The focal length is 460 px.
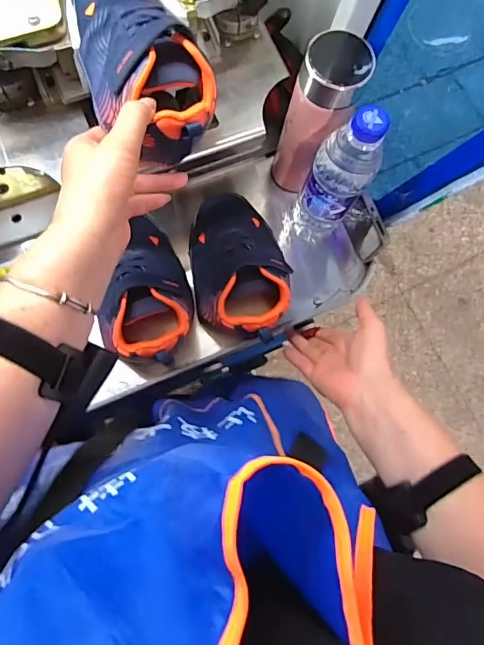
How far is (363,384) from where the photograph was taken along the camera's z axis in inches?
18.17

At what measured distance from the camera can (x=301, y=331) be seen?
0.611m

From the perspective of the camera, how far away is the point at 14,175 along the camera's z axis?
55.5 cm

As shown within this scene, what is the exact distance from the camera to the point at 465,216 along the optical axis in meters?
1.521

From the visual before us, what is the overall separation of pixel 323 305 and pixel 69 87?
1.242 ft

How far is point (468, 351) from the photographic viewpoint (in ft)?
4.748

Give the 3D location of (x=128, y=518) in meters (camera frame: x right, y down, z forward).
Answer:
(-0.065, 0.109, 0.281)

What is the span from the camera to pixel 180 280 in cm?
56.4

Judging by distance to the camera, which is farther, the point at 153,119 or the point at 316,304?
the point at 316,304

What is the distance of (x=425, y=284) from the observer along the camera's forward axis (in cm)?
147.2

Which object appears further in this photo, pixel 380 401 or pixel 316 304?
pixel 316 304

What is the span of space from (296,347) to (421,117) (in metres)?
1.407

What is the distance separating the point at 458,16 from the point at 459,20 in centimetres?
1.6

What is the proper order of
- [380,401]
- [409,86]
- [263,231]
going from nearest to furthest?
[380,401]
[263,231]
[409,86]

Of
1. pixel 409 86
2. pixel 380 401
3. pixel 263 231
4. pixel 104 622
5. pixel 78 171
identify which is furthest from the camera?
pixel 409 86

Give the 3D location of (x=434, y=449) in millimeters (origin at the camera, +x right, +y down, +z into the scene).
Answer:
(162, 104, 410)

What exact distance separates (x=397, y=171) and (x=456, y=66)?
35.04 inches

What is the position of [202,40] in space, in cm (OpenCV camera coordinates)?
(-4.1, -29.1, 44.2)

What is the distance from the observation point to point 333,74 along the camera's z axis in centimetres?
45.3

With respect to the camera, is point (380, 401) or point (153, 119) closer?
point (153, 119)

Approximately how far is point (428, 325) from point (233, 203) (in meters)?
1.057

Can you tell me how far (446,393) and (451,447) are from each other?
1089 mm

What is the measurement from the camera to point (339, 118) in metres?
0.427
